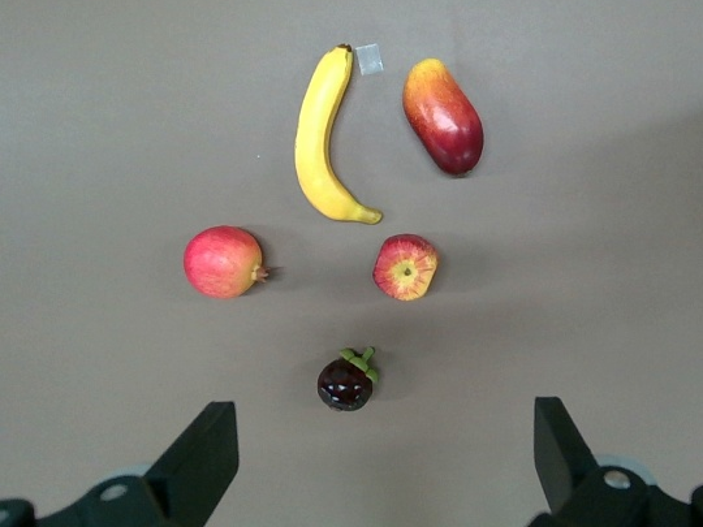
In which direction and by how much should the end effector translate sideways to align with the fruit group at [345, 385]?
Close to 7 centimetres left.
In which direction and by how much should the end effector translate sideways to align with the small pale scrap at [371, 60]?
Close to 4 centimetres left.
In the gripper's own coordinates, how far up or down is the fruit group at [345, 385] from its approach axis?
Move 15 centimetres down.
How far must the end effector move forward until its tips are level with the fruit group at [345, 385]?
37 centimetres more.
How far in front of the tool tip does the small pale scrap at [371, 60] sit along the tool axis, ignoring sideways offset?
40 centimetres or so.
